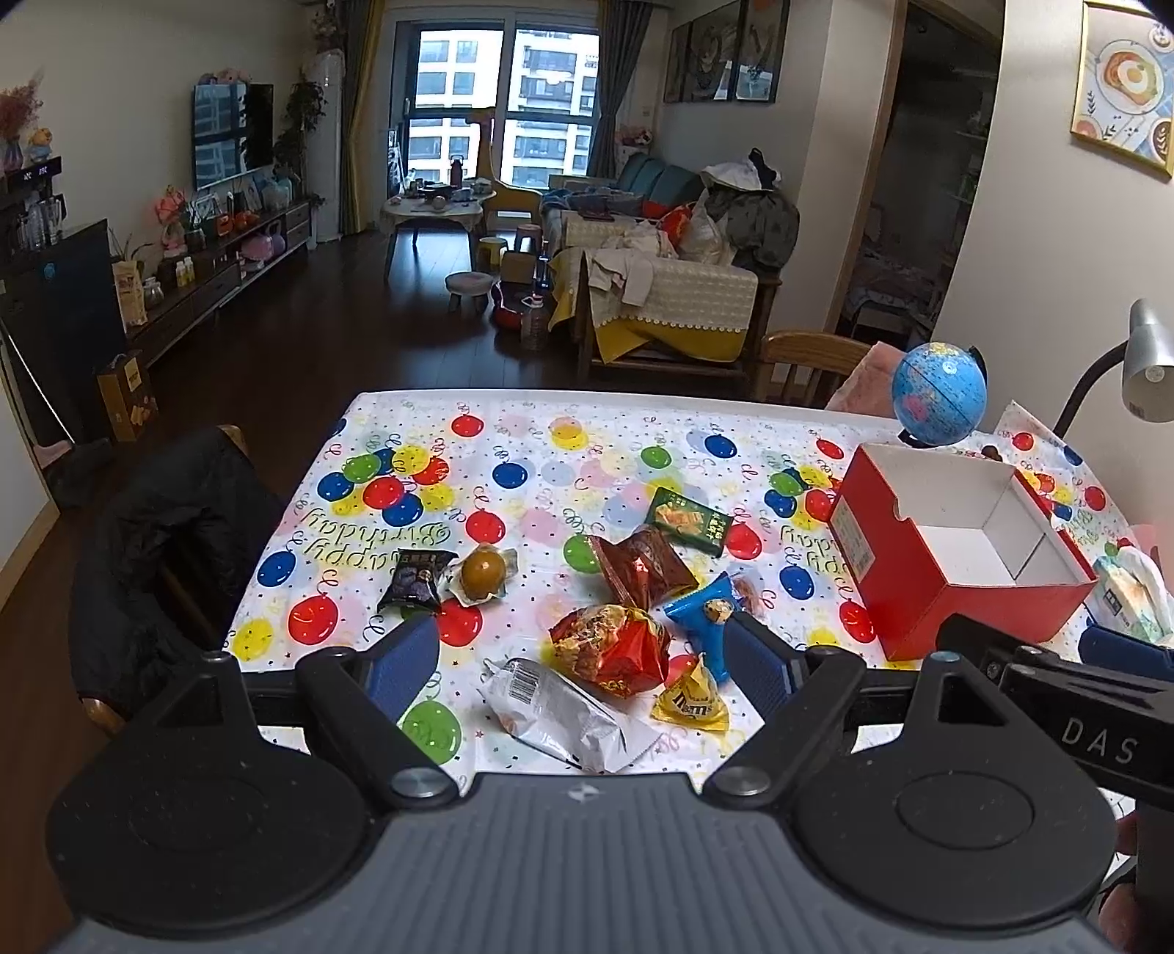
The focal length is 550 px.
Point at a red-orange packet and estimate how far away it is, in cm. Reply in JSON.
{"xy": [610, 650], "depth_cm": 37.8}
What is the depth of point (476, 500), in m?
0.563
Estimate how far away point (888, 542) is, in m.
0.474
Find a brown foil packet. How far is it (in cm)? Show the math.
Position in the image: (639, 566)
Endpoints: (630, 536), (661, 604)
Size in the image = sqrt((661 - 630)**2 + (604 - 536)**2) = 75 px
Physical size ~ 6.5 cm
Depth = focal length * physical size / size in the image = 550 * 6.5 / 75 = 47.7 cm
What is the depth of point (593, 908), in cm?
4.1
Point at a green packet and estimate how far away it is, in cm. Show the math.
Position in the image: (688, 519)
Endpoints: (650, 504), (725, 538)
Size in the image = sqrt((725 - 650)**2 + (538 - 504)**2) = 82 px
Physical size ~ 8.3 cm
Depth = focal length * physical size / size in the image = 550 * 8.3 / 82 = 55.7 cm
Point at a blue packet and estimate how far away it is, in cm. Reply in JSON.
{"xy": [701, 624], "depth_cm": 43.7}
